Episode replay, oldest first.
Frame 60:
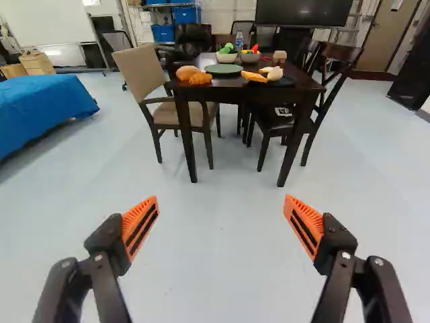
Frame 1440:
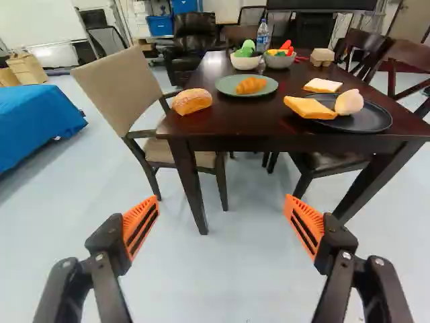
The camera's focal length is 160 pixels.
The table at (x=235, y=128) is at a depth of 44.7 cm.
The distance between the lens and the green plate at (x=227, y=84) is 67.3 cm.
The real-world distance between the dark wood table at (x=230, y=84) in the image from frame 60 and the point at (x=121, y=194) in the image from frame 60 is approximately 109.5 cm.
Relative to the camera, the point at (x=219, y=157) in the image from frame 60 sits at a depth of 150.8 cm.
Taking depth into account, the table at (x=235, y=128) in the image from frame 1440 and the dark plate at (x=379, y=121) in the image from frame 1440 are 39.6 cm apart.
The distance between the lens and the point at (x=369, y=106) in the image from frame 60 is 249.4 cm.
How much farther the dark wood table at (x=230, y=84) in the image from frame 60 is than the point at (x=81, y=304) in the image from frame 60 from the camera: 72.3 cm.
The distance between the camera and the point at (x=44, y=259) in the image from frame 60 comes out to 87.1 cm.
